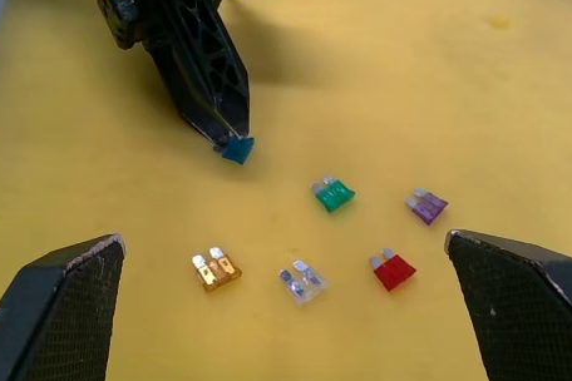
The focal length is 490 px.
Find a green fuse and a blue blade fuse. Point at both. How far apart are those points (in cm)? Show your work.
Green fuse: pixel (334, 194), depth ≈ 26.1 cm
Blue blade fuse: pixel (425, 204), depth ≈ 26.9 cm
Offset across the image ≈ 5.2 cm
Depth offset = 26.9 - 26.1 = 0.8 cm
Straight-line distance = √(offset across the image² + depth offset²) = √(5.2² + 0.8²) = 5.3 cm
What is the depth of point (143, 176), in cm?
25.4
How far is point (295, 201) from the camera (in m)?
0.27
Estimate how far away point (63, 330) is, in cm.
7.1
